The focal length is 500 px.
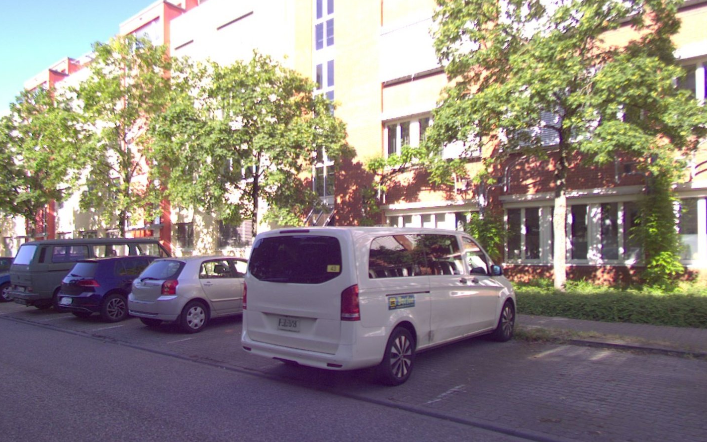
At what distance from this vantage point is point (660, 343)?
8062 mm

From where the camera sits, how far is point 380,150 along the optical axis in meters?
20.2

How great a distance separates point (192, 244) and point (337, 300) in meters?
23.7

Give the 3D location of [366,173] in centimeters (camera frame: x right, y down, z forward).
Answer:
(46, -173, 1902)

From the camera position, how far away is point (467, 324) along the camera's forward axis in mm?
7250

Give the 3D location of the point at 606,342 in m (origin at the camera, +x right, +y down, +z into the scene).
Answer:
(3.91, 1.85, 8.16)

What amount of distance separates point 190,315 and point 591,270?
12228mm

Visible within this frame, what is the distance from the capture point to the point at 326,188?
900 inches

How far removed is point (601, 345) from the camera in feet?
26.6

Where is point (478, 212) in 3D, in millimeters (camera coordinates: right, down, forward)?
(4339, -284, 18172)

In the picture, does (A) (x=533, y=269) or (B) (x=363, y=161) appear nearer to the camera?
(A) (x=533, y=269)

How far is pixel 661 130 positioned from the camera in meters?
10.7

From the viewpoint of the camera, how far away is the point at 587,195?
1599 cm

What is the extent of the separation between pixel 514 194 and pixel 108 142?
54.5ft

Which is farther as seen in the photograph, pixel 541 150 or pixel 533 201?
pixel 533 201

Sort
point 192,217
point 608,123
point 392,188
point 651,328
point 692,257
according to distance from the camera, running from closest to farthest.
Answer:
point 651,328 < point 608,123 < point 692,257 < point 392,188 < point 192,217

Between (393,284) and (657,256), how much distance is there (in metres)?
11.0

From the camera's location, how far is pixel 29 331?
9.56 m

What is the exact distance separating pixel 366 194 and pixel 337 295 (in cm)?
1395

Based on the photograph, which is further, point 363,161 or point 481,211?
point 363,161

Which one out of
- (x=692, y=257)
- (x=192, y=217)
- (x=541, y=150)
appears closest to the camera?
(x=541, y=150)

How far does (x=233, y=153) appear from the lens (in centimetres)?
1469

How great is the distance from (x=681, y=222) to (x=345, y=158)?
31.9ft
